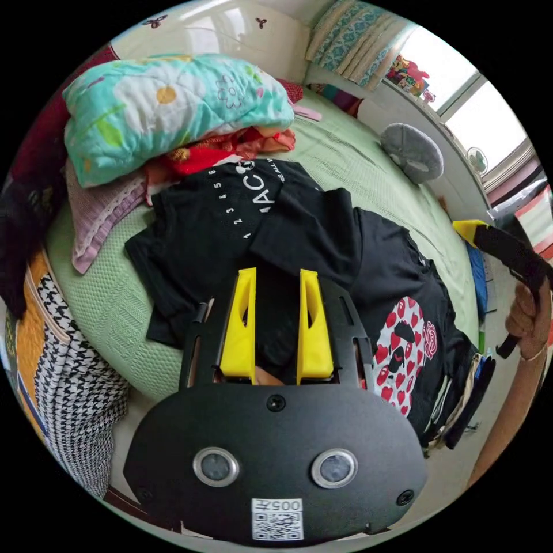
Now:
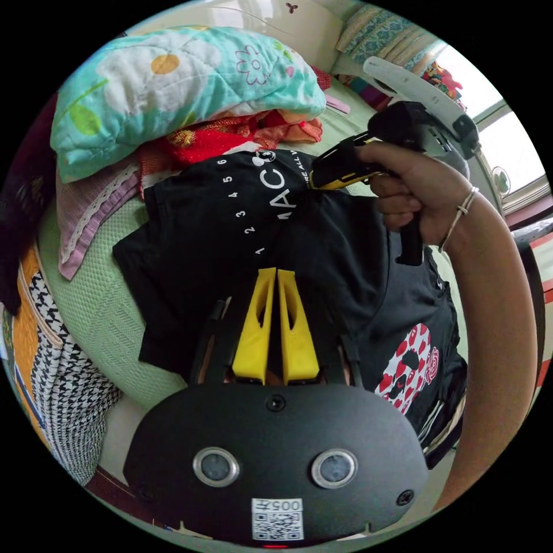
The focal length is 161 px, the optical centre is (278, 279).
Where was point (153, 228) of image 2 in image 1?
[160, 225]
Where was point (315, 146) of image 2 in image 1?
[289, 153]
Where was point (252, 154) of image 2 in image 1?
[235, 164]
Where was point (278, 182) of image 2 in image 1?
[258, 185]
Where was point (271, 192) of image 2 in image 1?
[253, 192]
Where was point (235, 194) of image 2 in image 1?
[224, 196]
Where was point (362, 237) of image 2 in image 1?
[333, 220]
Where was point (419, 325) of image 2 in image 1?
[406, 298]
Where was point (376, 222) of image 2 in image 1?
[344, 207]
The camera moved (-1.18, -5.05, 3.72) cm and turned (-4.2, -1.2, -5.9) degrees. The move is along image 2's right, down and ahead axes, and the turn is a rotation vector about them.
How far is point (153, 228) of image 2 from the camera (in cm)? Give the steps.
Match in image 1: (160, 225)
Lens distortion: too large to triangulate
Estimated depth: about 15.8 cm
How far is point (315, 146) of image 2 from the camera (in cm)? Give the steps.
Match in image 1: (289, 153)
Lens distortion: too large to triangulate
Estimated depth: about 29.0 cm
